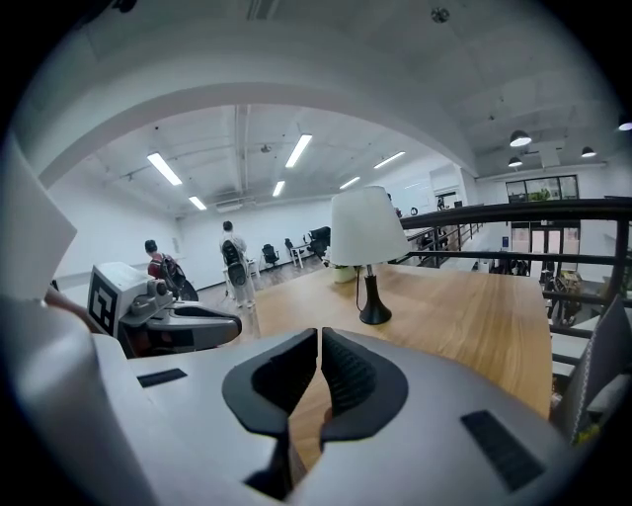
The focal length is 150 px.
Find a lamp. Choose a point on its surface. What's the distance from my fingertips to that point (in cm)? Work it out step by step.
Where the fingertips would meet: pixel (310, 323), depth: about 10.7 cm
Lamp: pixel (367, 234), depth: about 31.1 cm
Forward = object depth - fingertip depth = 31.1 - 10.7 = 20.4 cm
Right of the fingertips: about 11.1 cm
Down from the fingertips: about -9.4 cm
Total distance = sqrt(forward^2 + right^2 + down^2) = sqrt(20.4^2 + 11.1^2 + (-9.4)^2) = 25.1 cm
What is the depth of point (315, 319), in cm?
50.9
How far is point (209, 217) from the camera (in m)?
5.262
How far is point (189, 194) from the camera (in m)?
3.979
